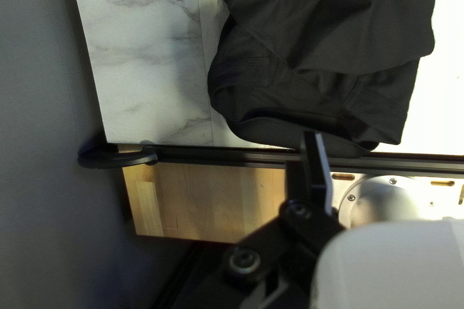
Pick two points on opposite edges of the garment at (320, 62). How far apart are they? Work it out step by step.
Physical span ~ 21.1 cm
Opposite edges: (212, 62), (418, 62)
Span in the image = 418 - 212 = 206 px
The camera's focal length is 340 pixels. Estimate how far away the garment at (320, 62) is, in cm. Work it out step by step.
Depth = focal length * physical span / span in the image = 340 * 21.1 / 206 = 34.8 cm
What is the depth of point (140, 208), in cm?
52.9
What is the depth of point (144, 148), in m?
0.47
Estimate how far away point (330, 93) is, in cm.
37.5
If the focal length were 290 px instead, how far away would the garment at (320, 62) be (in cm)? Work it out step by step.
Depth = focal length * physical span / span in the image = 290 * 21.1 / 206 = 29.7 cm
